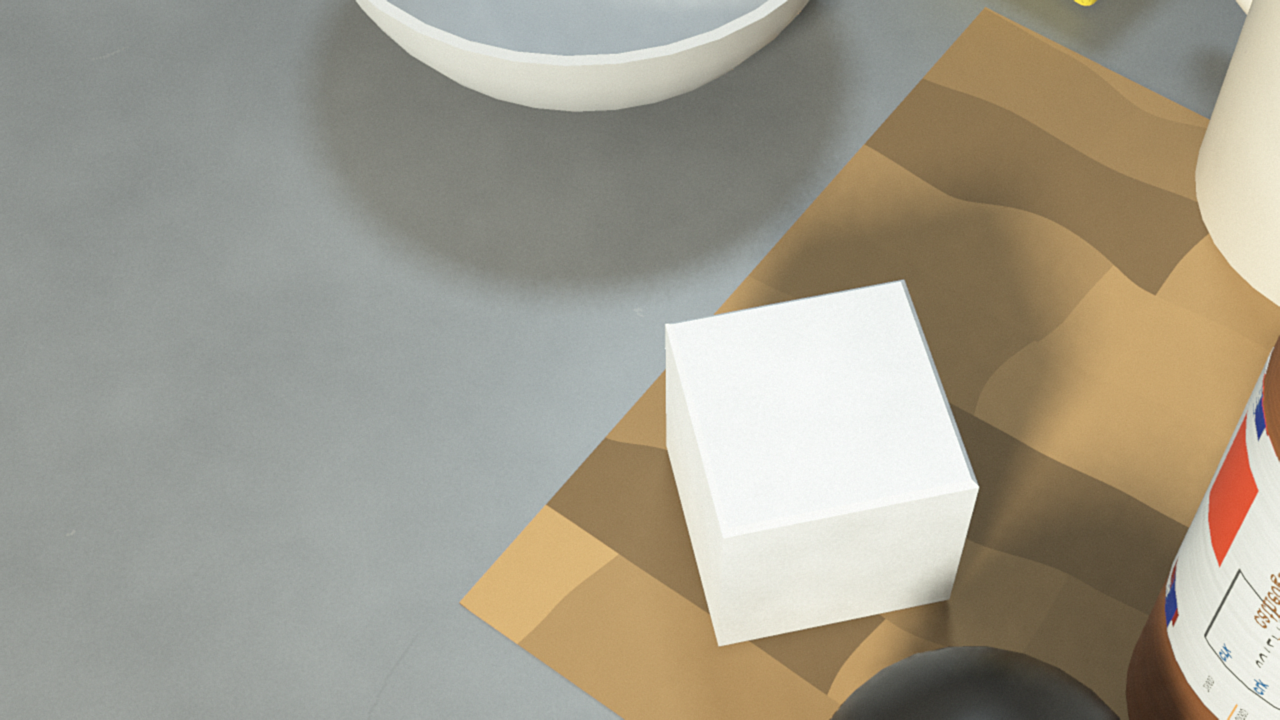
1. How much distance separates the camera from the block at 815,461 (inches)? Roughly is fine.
Around 15 inches.
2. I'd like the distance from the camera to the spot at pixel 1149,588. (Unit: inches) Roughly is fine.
Around 17 inches.
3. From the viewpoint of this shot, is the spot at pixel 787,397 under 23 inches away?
Yes.
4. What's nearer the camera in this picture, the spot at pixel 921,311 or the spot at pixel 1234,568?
The spot at pixel 1234,568.
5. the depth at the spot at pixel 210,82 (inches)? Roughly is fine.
Around 20 inches.
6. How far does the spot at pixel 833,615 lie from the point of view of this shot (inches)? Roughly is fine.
Around 16 inches.
